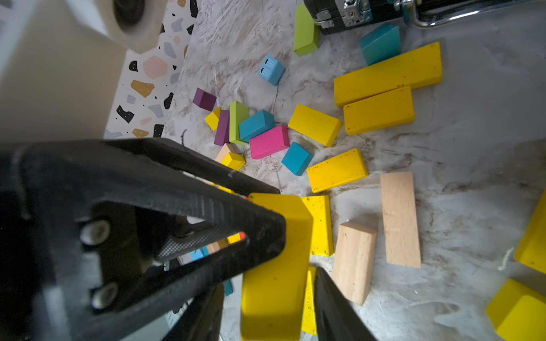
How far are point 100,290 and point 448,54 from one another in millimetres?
269

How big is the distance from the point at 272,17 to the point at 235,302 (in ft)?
1.38

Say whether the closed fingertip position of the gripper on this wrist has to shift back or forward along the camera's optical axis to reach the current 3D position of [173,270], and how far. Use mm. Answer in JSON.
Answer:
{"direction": "back", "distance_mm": 20}

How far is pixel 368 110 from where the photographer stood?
0.625 feet

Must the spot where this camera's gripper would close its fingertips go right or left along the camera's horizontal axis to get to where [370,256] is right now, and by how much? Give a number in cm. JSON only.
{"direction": "right", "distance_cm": 8.7}

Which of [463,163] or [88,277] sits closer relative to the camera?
[88,277]

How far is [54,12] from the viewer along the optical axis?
2.38 inches

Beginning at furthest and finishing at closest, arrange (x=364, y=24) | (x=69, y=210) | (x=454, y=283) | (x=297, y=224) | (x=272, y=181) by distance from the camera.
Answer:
(x=272, y=181), (x=364, y=24), (x=454, y=283), (x=297, y=224), (x=69, y=210)

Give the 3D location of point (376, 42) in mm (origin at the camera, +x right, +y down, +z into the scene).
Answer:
(96, -106, 171)

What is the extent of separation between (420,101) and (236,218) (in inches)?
7.85

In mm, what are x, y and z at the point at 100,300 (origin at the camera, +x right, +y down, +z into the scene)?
(-55, 40, 62)

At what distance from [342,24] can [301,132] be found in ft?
0.39

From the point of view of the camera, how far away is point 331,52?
0.774 feet

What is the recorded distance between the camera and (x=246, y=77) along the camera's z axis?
1.082 feet

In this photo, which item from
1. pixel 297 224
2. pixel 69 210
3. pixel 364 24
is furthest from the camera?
pixel 364 24

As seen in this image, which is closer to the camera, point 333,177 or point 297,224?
point 297,224

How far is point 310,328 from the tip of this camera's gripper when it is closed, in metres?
0.16

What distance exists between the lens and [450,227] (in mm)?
155

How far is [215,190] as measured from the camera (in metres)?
0.07

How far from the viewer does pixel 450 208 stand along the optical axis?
0.16 m

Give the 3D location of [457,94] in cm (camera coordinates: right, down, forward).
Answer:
(15.8, -5.9, 16.0)

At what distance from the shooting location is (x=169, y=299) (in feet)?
0.22

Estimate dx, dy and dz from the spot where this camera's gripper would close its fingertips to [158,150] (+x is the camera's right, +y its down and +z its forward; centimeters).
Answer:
(-5.9, -6.0, 0.6)

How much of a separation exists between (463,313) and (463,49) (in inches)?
7.81

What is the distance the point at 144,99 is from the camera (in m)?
0.54

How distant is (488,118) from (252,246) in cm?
20.3

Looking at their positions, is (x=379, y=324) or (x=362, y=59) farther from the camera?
(x=362, y=59)
